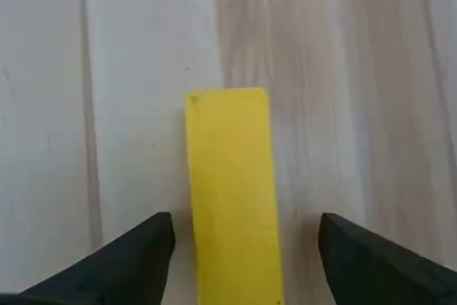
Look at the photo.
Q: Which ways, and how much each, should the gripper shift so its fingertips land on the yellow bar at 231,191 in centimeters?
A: Left 0.6 cm, then up 1.8 cm, then back 1.0 cm.
